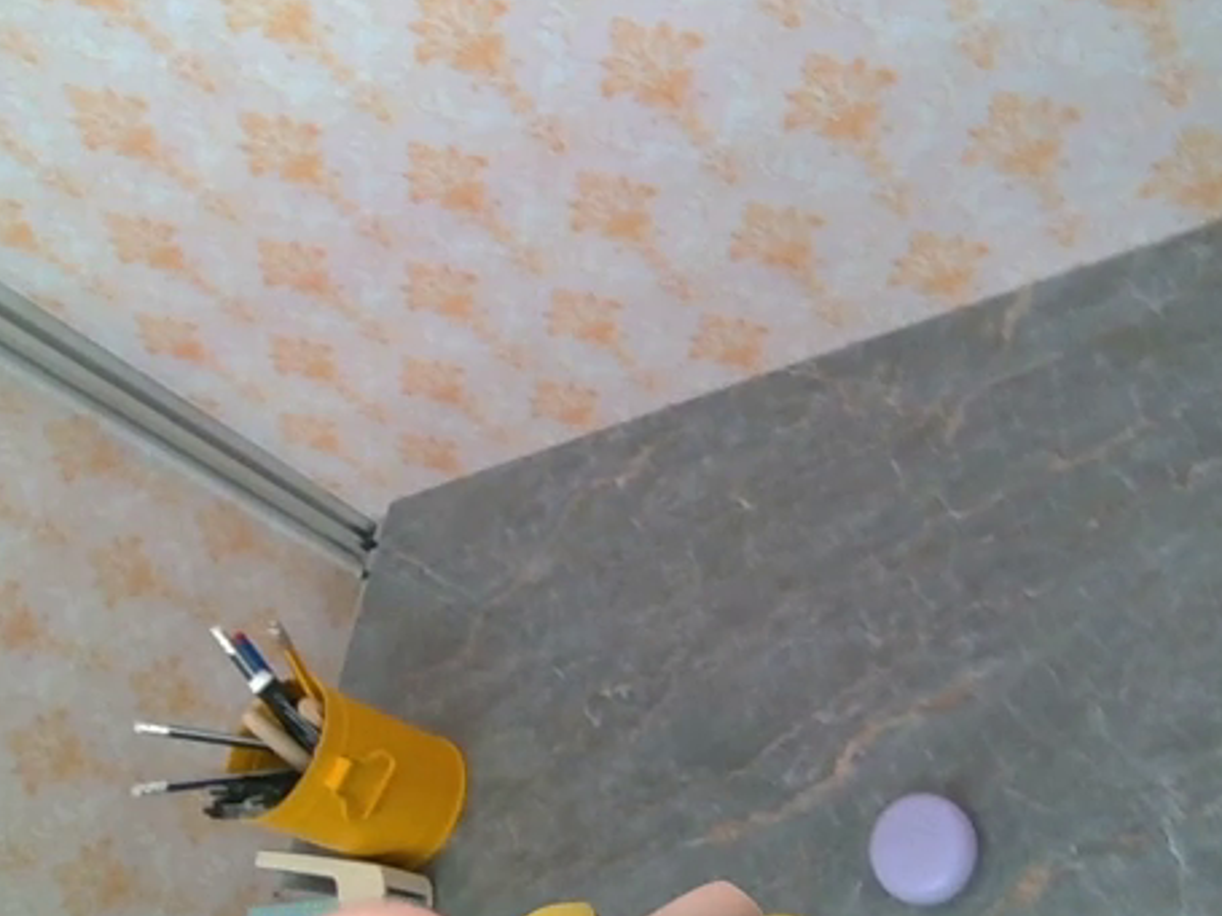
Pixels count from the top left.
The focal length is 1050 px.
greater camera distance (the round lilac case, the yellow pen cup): the yellow pen cup
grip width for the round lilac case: 1.9 inches
